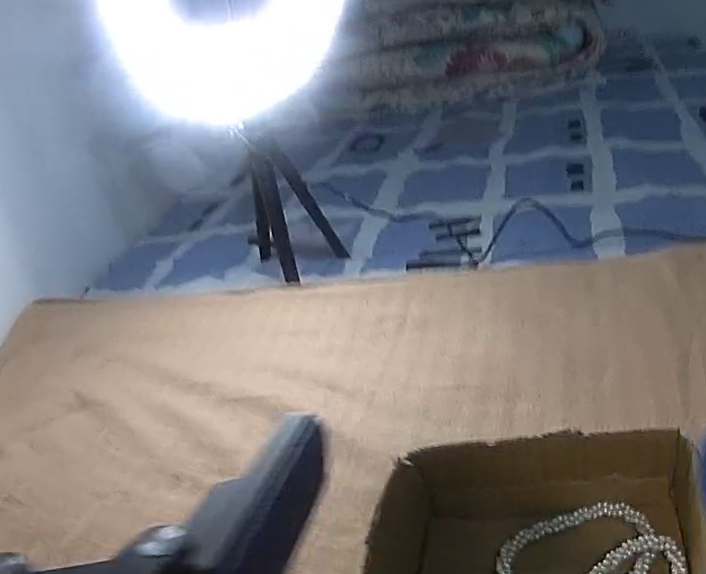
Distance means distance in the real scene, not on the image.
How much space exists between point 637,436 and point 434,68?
34.05 inches

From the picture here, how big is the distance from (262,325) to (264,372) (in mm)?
69

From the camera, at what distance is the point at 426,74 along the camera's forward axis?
1022 mm

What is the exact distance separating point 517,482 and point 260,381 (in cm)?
25.5

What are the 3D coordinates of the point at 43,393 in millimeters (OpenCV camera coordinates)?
(-336, 113, 583)

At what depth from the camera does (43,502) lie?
17.84 inches

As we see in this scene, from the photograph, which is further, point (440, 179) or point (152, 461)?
point (440, 179)

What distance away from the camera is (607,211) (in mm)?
607

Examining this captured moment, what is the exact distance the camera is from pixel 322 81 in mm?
1082

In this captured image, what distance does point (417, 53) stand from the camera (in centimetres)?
101.2

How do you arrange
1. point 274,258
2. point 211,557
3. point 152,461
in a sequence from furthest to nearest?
point 274,258 > point 152,461 > point 211,557

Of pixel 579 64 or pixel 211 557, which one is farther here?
pixel 579 64

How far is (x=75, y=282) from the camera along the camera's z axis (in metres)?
0.852

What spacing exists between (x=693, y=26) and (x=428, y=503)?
134.0 centimetres

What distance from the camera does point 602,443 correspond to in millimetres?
292

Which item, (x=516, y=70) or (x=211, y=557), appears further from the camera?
(x=516, y=70)

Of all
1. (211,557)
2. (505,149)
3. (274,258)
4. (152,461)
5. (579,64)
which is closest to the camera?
(211,557)

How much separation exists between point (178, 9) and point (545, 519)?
0.553 meters

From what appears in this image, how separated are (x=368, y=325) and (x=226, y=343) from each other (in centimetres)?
14.1

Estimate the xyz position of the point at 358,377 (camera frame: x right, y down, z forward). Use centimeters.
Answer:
(0.3, 7.1, 47.9)

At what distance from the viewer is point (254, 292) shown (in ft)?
2.067

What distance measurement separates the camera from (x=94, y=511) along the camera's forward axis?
43.2 cm

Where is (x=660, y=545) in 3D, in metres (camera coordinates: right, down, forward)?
(0.150, 0.137, 0.264)
